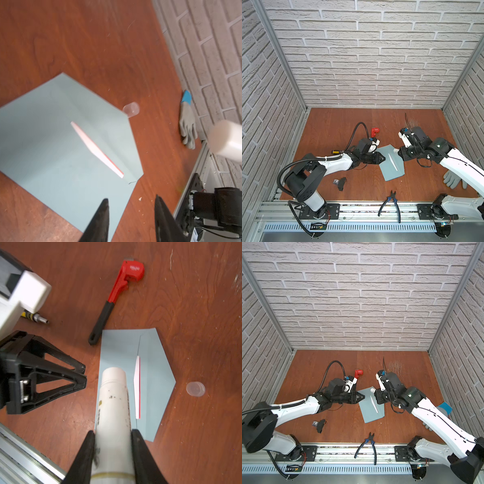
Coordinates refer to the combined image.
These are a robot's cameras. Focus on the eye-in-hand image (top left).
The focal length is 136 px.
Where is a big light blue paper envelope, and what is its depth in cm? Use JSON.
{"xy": [37, 146], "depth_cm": 16.8}
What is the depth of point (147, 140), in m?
0.329
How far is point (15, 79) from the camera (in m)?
0.168
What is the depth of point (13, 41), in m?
0.176
